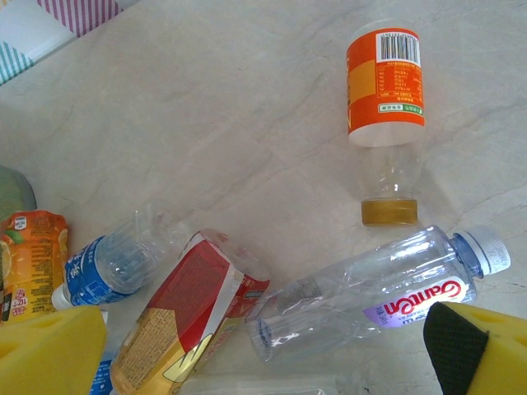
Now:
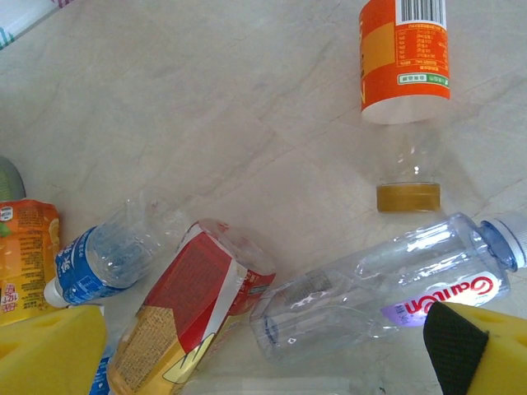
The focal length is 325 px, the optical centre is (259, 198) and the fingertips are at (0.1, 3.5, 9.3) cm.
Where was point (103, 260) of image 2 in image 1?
[110, 266]
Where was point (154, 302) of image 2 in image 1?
[157, 304]
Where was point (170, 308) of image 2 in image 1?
[172, 309]
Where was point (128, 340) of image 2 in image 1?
[131, 341]
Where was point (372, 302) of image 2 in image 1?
[358, 306]
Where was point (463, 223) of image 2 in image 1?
[437, 235]
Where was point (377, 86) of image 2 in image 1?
[361, 114]
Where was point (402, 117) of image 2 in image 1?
[383, 141]
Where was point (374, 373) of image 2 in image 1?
[359, 374]
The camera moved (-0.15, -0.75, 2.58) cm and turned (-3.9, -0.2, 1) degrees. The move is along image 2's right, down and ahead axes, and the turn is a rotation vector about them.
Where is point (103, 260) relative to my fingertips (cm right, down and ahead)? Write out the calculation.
In image 1: (110, 266)
Lens distortion: small
With the camera's turn undone = (110, 266) rotated by (3.9, 0.2, -1) degrees = (114, 246)
Shift in y = 246 − 260 = -14 px
Pixels from centre = 246 − 198 = 48 px
Depth = (focal length × move down − pixels from centre × move ahead) ÷ shift = (325 × (-0.75) − 48 × 2.58) ÷ (-14) = (-243.75 − 123.84) ÷ (-14) = -367.59 ÷ (-14) = 26.3 cm
Right of the camera ≈ -12.8 cm
Down from the camera ≈ 5.1 cm
Offset = (right, down, depth) − fingertips = (-12.8, 5.1, 26.3) − (0.1, 3.5, 9.3) = (-12.9, 1.6, 17.0) cm
If I closed now, would that point be between the fingertips? no
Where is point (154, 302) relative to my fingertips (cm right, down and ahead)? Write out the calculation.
In image 1: (157, 304)
Lens distortion: small
With the camera's turn undone = (157, 304) rotated by (3.9, 0.2, -1) degrees = (162, 282)
Shift in y = 282 − 302 = -20 px
Pixels from centre = 282 − 198 = 84 px
Depth = (focal length × move down − pixels from centre × move ahead) ÷ shift = (325 × (-0.75) − 84 × 2.58) ÷ (-20) = (-243.75 − 216.72) ÷ (-20) = -460.47 ÷ (-20) = 23.0 cm
Right of the camera = (x − centre x) × depth ÷ focal length = (154 − 259) × 23.0 ÷ 325 = -7.4 cm
Down from the camera = (y − centre y) × depth ÷ focal length = (302 − 198) × 23.0 ÷ 325 = 7.4 cm
Offset = (right, down, depth) − fingertips = (-7.4, 7.4, 23.0) − (0.1, 3.5, 9.3) = (-7.5, 3.9, 13.7) cm
If I closed now, would that point be between the fingertips? no
